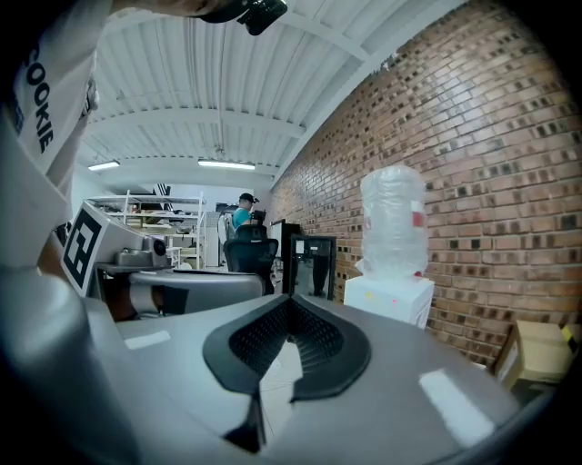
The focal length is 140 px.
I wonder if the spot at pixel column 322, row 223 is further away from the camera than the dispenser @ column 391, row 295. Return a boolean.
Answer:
true
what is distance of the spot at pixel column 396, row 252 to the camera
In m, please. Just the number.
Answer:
0.416
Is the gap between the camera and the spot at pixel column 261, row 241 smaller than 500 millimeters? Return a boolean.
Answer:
false
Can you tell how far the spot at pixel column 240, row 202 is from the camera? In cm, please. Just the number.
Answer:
184.9
